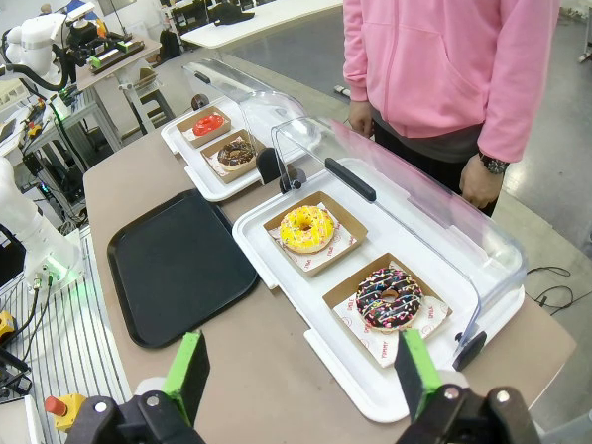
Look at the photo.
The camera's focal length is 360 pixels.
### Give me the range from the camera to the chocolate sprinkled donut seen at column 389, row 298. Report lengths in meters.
0.476 metres

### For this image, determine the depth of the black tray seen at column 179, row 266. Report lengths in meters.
0.659 metres

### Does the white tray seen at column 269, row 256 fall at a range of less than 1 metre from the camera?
yes

